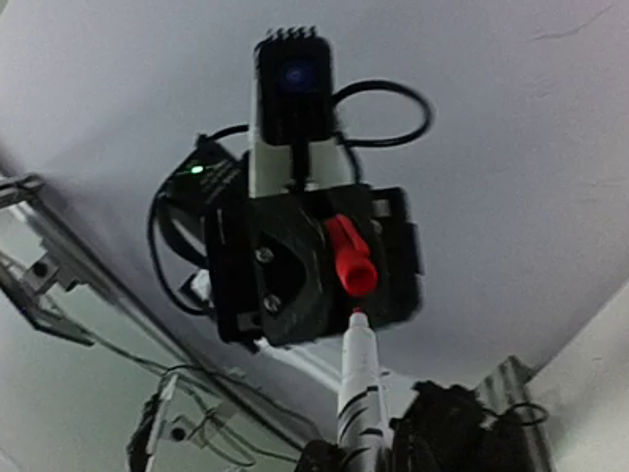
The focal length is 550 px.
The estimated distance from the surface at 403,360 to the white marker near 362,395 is 66.2 cm.
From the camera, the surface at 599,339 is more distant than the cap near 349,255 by 42.6 cm.
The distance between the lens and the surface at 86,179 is 76.3 cm.
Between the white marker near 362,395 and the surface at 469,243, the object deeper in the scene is the surface at 469,243.
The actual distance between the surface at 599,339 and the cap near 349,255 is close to 55.7 cm.
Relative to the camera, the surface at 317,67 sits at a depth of 24.3 cm.
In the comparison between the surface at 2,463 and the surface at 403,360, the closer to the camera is the surface at 403,360.
